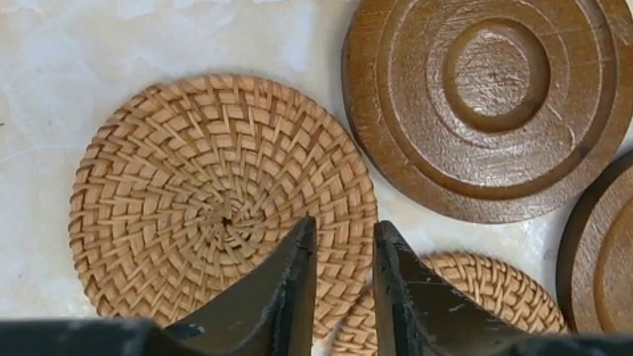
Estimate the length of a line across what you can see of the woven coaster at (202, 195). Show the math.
Real span ~ 10.5 cm
Opposite edges: (75, 185), (376, 218)
Span in pixels = sqrt((376 - 75)**2 + (218 - 185)**2) = 303 px
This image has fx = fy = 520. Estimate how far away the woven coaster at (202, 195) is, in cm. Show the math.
Distance = focal length * real span / span in pixels = 520 * 10.5 / 303 = 18.0 cm
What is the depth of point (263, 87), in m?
0.181
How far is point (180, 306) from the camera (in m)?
0.184
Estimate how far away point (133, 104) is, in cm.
17.6
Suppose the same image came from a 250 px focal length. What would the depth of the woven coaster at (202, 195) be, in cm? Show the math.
Distance = focal length * real span / span in pixels = 250 * 10.5 / 303 = 8.7 cm
